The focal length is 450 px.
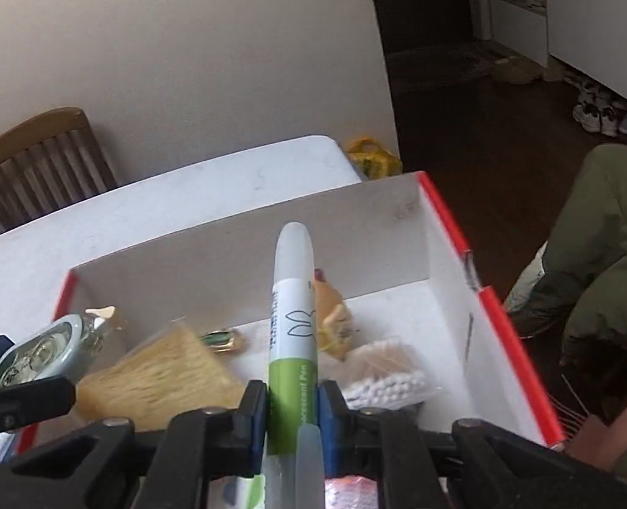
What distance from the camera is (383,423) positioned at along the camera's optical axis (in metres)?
0.091

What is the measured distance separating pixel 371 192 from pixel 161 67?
1.034 m

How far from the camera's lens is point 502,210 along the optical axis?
1494 millimetres

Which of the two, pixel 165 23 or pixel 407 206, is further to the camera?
pixel 165 23

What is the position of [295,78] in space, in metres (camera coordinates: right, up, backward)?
(-0.047, 0.499, -1.219)

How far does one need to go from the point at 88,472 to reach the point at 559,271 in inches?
21.78

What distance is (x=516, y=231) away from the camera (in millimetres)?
1405

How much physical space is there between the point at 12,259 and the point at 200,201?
1.029 feet

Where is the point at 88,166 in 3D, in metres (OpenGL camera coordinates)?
(-0.639, 0.261, -1.167)

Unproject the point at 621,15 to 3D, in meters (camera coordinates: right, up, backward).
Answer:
(1.288, 1.022, -1.376)

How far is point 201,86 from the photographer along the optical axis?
117.4cm

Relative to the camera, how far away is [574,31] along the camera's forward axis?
173.9 centimetres

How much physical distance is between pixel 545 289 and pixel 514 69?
7.086 ft

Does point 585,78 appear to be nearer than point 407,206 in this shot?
No

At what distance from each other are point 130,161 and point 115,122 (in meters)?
0.132

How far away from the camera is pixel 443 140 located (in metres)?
1.897

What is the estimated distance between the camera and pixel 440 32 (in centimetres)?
266.0

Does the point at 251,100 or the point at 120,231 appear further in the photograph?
the point at 251,100

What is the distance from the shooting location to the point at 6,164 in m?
1.103

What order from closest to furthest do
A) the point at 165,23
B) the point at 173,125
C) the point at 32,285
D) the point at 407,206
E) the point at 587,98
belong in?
the point at 407,206 < the point at 32,285 < the point at 165,23 < the point at 173,125 < the point at 587,98

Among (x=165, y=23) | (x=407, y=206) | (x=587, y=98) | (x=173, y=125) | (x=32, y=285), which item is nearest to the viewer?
(x=407, y=206)

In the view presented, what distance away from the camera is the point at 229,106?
1227mm

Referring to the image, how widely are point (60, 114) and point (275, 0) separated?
645 mm
